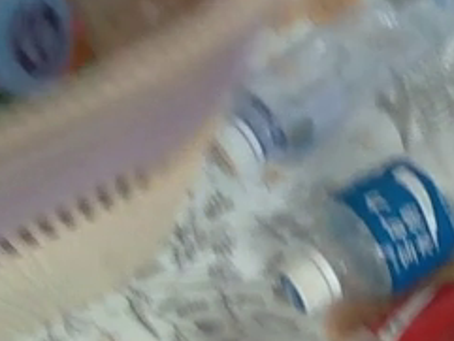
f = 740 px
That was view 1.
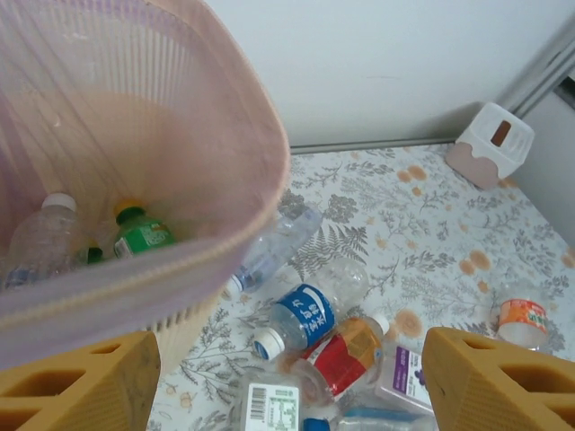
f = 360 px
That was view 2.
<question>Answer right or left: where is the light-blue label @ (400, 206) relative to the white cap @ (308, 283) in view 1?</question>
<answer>right</answer>
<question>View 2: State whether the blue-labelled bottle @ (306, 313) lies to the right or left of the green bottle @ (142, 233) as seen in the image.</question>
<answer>right</answer>
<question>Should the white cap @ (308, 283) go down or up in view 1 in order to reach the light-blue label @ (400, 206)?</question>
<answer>up</answer>
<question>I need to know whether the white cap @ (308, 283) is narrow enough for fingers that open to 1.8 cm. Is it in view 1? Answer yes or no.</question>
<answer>no</answer>
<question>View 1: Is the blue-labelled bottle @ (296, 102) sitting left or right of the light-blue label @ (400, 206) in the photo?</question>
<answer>left</answer>
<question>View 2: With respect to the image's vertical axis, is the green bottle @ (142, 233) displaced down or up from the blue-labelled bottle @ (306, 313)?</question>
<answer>up</answer>
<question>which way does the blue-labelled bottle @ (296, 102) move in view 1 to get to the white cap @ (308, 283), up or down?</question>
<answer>down</answer>
